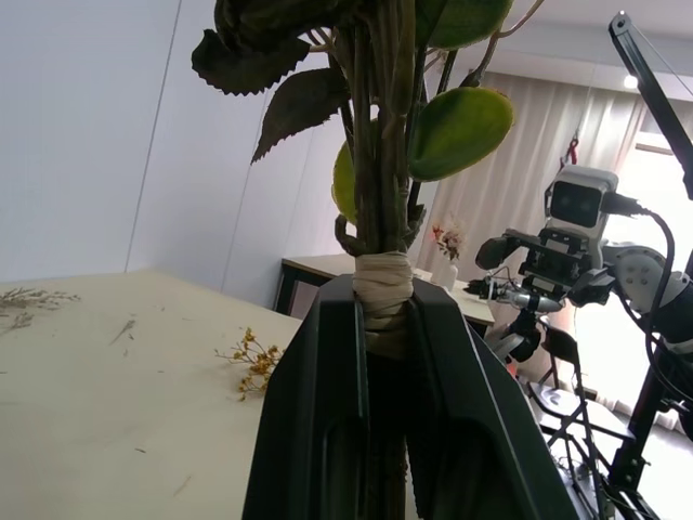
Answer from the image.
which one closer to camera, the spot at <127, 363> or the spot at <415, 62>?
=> The spot at <415, 62>
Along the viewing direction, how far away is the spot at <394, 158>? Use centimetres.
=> 8.5 cm
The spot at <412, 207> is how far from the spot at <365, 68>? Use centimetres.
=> 3.0 cm
